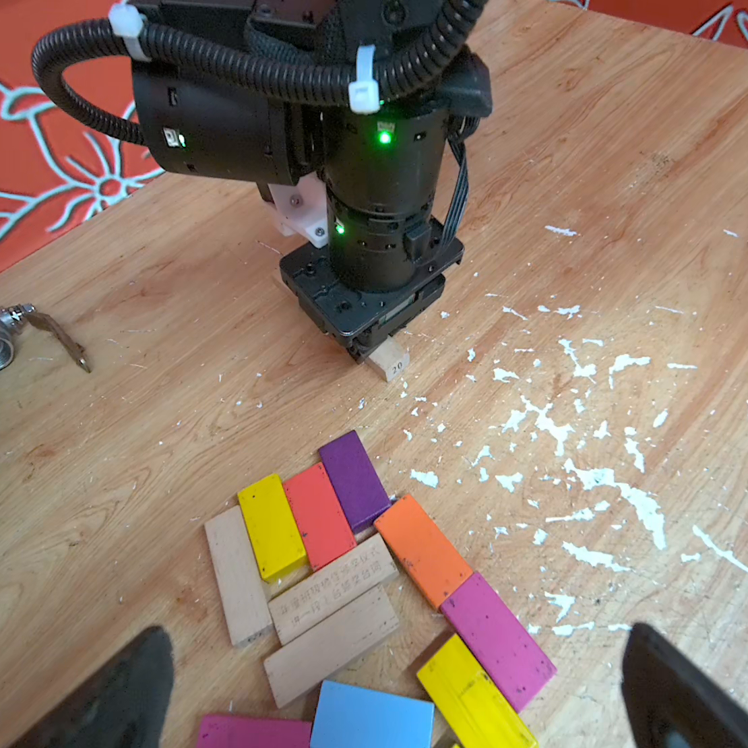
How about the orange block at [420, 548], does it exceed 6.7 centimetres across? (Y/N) N.
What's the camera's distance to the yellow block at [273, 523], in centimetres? 29
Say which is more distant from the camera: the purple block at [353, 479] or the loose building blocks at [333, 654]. purple block
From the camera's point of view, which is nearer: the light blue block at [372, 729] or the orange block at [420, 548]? light blue block
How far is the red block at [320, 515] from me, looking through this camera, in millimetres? 291
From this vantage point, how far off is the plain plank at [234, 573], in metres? 0.28
